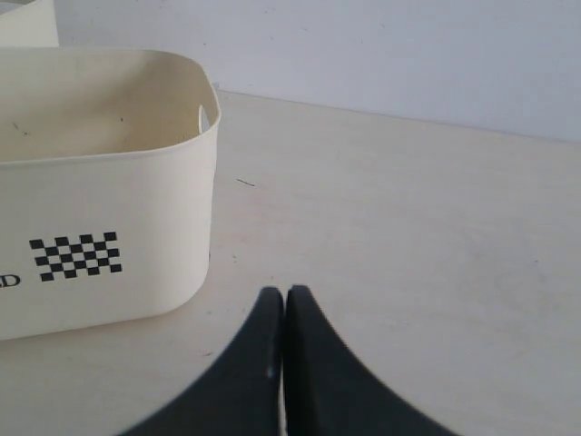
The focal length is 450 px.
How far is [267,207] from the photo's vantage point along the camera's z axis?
0.43 m

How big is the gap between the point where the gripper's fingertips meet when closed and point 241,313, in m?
0.21

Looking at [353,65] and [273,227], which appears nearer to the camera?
[273,227]

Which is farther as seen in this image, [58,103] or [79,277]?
[58,103]

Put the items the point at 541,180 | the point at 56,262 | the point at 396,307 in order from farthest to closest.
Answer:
the point at 541,180 → the point at 396,307 → the point at 56,262

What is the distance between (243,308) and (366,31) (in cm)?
41.9

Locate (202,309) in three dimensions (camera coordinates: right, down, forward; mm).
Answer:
(-62, 80, 325)

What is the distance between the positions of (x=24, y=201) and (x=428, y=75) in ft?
1.72

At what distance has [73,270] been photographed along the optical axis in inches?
10.49

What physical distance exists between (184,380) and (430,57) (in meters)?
0.50

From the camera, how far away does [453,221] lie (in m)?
0.44

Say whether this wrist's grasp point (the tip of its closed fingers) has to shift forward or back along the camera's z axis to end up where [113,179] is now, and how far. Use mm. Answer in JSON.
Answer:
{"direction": "forward", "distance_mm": 112}

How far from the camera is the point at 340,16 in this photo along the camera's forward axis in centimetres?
58.4

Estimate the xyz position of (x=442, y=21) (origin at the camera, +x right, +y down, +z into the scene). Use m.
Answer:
(0.192, -0.221, 0.565)

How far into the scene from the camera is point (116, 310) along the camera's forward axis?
30.1 centimetres

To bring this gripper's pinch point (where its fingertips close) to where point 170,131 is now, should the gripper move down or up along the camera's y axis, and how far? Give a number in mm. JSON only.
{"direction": "up", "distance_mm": 91}

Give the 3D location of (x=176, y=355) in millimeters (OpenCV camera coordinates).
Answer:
(-73, 103, 293)

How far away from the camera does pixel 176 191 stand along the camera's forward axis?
0.841 feet

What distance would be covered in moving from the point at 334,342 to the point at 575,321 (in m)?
0.34

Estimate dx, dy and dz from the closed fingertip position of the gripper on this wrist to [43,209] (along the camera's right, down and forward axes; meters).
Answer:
(-0.125, -0.026, 0.111)

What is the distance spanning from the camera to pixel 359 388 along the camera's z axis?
2.82 inches

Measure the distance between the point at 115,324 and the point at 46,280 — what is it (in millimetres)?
63

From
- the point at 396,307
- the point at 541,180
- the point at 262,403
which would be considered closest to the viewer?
the point at 262,403

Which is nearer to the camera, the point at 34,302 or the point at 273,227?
the point at 34,302

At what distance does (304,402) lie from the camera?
70 mm

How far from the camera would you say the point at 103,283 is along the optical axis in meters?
0.28

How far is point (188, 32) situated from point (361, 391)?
63.7 cm
